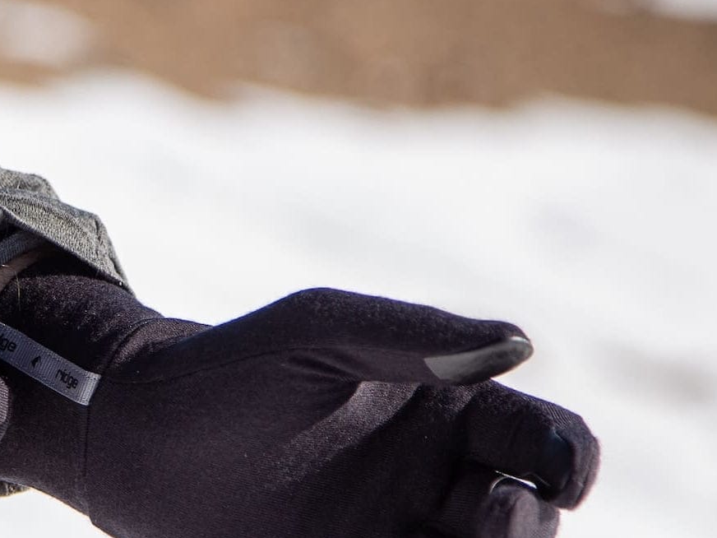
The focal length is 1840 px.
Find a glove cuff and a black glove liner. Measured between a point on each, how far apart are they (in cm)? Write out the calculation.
Glove cuff: pixel (41, 409), depth ~ 62.4 cm
Black glove liner: pixel (298, 455), depth ~ 59.2 cm
Gap in the image plane ~ 8.6 cm
Depth gap = 62.4 - 59.2 = 3.2 cm
Straight-line distance = sqrt(gap in the image plane**2 + depth gap**2) = sqrt(8.6**2 + 3.2**2) = 9.2 cm
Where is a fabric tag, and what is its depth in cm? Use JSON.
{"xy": [11, 348], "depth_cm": 62.2}
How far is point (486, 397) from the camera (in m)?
0.57
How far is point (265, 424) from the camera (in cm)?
58.8
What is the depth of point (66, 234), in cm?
63.3
